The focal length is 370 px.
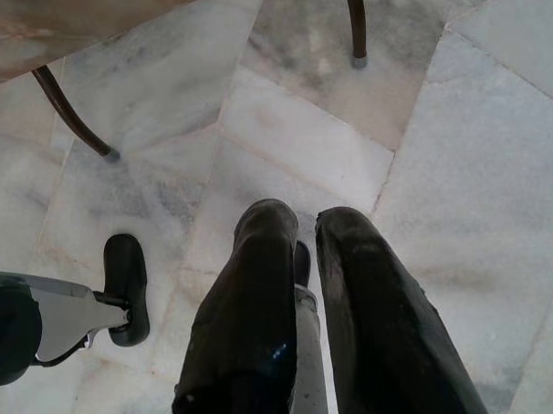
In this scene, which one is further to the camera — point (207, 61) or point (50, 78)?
point (207, 61)

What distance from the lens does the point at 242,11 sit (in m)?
0.642

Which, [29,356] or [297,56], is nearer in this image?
[29,356]

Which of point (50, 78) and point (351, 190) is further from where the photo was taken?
point (351, 190)

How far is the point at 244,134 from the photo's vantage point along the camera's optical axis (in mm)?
646

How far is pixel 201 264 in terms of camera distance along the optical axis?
2.143 ft

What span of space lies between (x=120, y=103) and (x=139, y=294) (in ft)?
1.126

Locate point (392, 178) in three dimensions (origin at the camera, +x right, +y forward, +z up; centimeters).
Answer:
(19.7, 62.5, 4.9)

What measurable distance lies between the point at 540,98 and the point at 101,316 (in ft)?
2.541

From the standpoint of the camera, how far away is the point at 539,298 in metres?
0.611

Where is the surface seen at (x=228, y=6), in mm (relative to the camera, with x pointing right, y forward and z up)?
(-86, 644, 355)

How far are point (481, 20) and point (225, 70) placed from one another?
0.448m

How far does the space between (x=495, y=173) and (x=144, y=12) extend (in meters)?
0.580

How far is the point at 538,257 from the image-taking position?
612 mm

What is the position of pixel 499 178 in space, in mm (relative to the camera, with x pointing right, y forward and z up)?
(377, 617, 49)

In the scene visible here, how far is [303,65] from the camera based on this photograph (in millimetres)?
635

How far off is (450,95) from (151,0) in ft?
1.612

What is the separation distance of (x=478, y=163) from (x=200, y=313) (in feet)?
2.147

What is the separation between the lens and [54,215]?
0.682 meters

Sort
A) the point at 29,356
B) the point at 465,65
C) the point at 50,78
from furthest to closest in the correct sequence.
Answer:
the point at 465,65, the point at 50,78, the point at 29,356

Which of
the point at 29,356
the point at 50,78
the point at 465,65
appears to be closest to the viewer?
the point at 29,356

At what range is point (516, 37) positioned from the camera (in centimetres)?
61.5

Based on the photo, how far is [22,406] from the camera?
0.694 m
